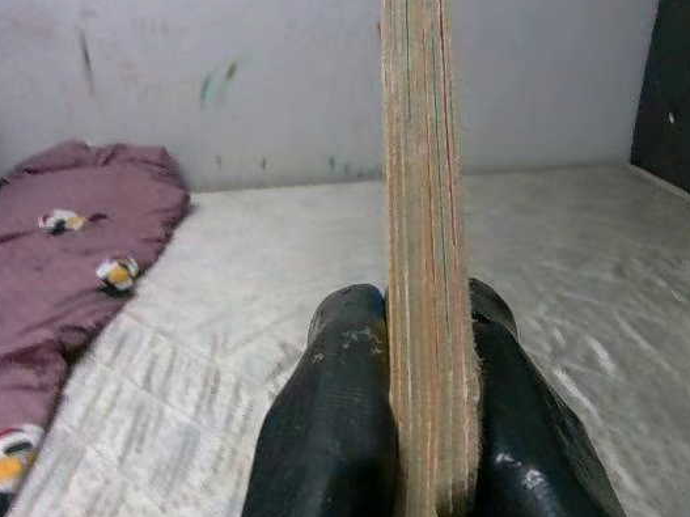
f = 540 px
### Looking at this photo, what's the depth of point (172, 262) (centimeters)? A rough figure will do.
Looks like 109 centimeters.

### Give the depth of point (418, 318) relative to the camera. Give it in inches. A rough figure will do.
Its depth is about 3 inches.

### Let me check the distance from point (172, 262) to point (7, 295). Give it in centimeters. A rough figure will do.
approx 28 centimeters

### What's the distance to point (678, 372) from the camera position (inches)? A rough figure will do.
It's about 27 inches away.

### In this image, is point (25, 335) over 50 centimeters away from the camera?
Yes

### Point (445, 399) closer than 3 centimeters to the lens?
No

